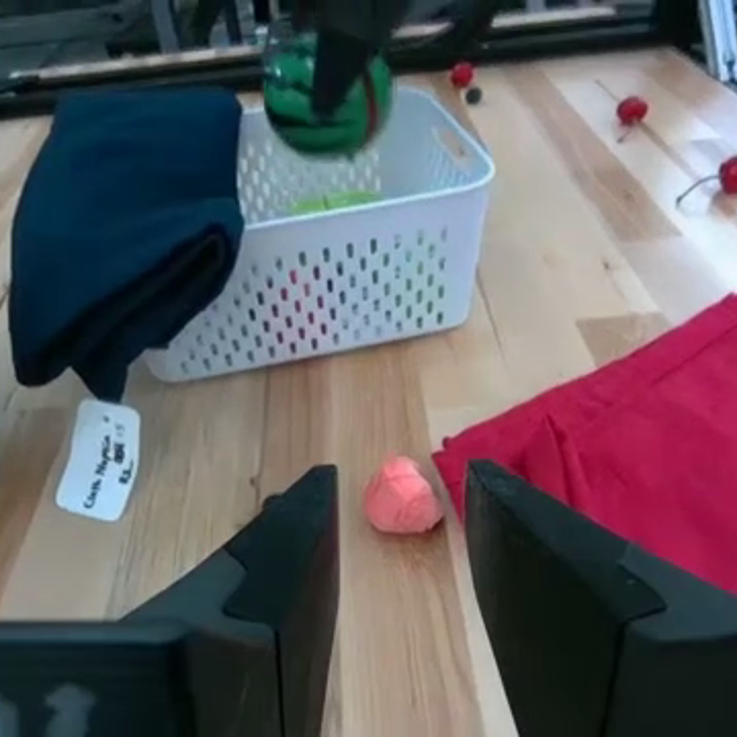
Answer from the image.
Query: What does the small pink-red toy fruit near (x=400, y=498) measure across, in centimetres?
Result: To fit around the small pink-red toy fruit near (x=400, y=498), the fingers should spread 3.1 cm.
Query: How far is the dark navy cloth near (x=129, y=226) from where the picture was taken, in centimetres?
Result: Seen from the camera, the dark navy cloth near (x=129, y=226) lies at a depth of 28.0 cm.
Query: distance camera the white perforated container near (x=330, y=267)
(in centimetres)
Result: The estimated depth of the white perforated container near (x=330, y=267) from the camera is 30.5 cm.
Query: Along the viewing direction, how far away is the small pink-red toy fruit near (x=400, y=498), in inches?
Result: Relative to the camera, the small pink-red toy fruit near (x=400, y=498) sits at a depth of 10.1 in.
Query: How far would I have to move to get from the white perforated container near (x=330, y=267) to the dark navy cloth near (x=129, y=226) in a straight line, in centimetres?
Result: Going straight from the white perforated container near (x=330, y=267) to the dark navy cloth near (x=129, y=226) covers 8.9 cm.
